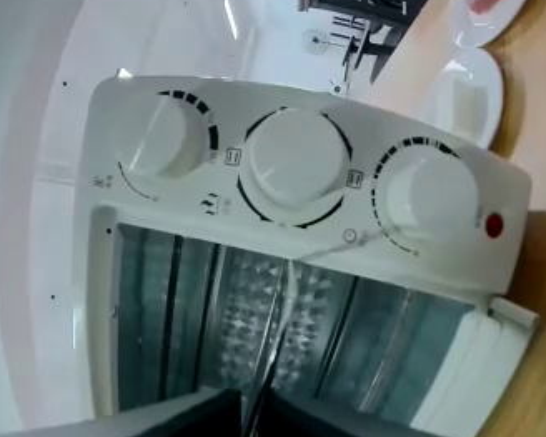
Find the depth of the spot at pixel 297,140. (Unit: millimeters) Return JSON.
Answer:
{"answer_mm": 104}
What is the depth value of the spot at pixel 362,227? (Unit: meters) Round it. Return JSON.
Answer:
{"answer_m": 0.11}
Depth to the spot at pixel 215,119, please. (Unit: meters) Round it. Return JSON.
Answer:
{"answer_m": 0.12}
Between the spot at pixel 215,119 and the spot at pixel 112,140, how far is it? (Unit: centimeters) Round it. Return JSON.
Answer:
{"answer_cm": 6}
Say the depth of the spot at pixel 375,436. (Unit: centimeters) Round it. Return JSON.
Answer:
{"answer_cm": 6}
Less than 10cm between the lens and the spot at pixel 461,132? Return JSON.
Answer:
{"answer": false}
